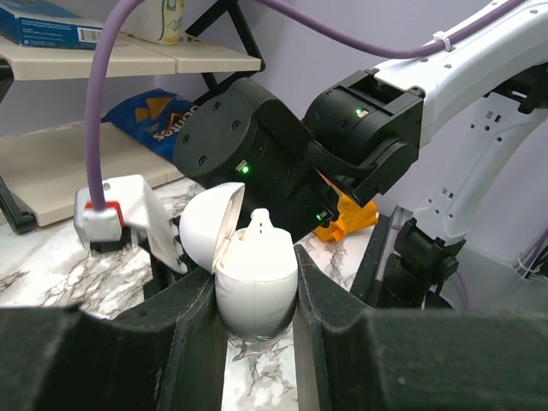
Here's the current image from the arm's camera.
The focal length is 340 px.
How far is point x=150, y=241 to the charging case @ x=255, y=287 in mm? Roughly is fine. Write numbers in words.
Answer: one hundred forty-one millimetres
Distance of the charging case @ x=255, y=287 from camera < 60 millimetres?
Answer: no
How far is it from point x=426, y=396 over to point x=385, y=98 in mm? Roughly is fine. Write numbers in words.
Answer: two hundred forty-seven millimetres
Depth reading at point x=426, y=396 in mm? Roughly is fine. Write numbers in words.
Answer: twenty-nine millimetres
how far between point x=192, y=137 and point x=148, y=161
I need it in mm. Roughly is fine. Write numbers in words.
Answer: five hundred two millimetres
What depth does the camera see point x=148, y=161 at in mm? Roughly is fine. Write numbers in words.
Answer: six hundred fifty-nine millimetres
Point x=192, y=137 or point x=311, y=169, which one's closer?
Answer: point x=192, y=137
